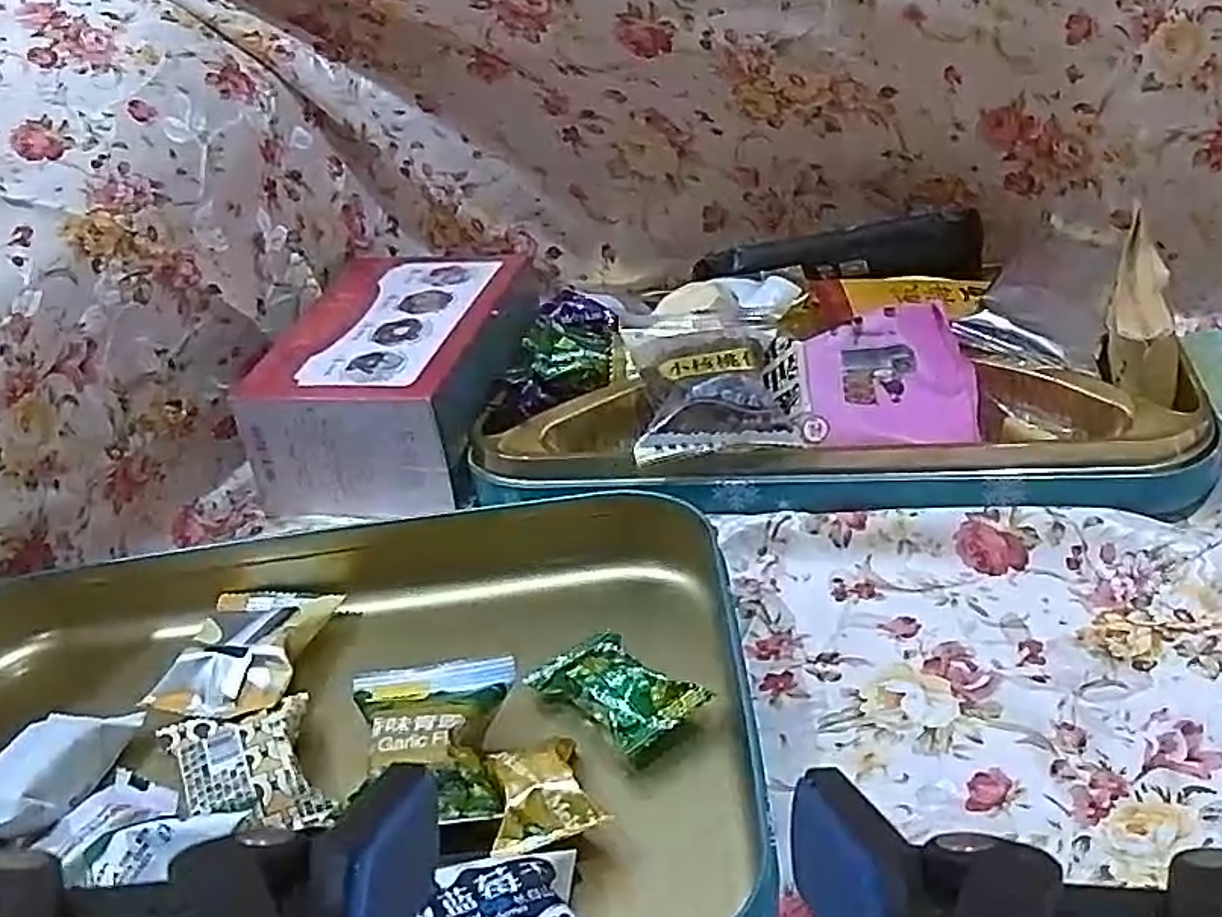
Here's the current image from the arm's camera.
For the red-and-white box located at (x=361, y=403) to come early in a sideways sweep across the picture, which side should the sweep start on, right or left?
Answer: Left
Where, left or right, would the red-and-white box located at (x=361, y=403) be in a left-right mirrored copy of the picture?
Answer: Right
